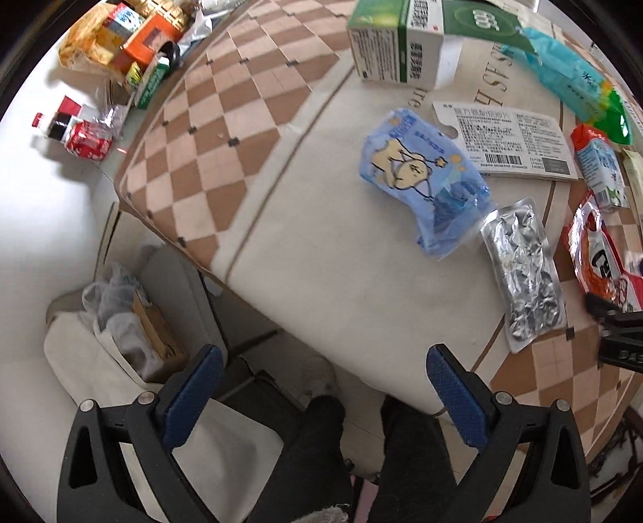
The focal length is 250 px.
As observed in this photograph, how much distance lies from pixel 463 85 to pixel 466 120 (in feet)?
0.154

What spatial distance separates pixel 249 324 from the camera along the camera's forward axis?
1.017 metres

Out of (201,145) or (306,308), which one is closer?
(306,308)

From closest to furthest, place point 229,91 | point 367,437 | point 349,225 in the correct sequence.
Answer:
point 349,225
point 229,91
point 367,437

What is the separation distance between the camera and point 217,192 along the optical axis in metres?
0.212

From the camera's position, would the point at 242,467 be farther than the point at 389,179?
Yes

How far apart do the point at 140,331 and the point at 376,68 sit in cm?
65.2

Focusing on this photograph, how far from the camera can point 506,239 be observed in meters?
0.146

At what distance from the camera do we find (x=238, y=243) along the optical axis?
204mm

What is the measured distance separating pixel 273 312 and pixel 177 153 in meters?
0.222

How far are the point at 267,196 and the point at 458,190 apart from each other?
14.8 centimetres

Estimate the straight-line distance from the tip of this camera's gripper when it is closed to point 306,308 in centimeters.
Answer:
6.0

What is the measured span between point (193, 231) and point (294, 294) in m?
0.126

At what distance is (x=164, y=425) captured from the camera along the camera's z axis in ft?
0.173

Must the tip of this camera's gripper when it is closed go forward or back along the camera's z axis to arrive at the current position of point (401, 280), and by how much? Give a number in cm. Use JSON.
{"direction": "forward", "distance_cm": 3.7}

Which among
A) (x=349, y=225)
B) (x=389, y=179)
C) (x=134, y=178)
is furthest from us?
(x=134, y=178)

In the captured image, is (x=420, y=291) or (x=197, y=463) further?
(x=197, y=463)

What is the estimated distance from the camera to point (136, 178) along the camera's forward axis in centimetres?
25.6

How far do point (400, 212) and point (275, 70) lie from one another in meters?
0.213

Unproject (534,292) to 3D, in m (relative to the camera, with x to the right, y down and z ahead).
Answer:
(0.164, 0.015, 0.138)

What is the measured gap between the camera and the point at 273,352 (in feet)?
3.255

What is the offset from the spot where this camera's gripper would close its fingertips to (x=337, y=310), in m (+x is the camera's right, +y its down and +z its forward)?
(0.011, -0.007, 0.050)

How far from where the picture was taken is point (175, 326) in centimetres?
59.8

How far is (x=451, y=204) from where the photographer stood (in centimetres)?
13.7

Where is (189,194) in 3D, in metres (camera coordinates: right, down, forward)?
(-0.139, -0.082, 0.222)

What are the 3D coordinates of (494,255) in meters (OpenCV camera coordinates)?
(0.126, -0.013, 0.149)

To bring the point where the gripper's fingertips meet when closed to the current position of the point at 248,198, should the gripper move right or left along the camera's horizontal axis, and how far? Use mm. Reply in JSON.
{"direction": "left", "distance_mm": 64}
